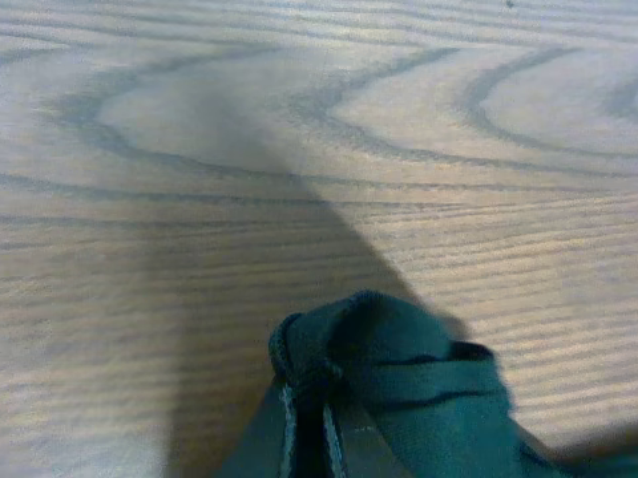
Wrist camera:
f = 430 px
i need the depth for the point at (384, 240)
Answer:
8.2 inches
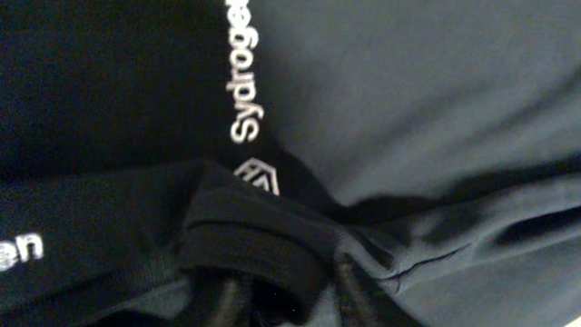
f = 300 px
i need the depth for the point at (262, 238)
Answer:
3.4 inches
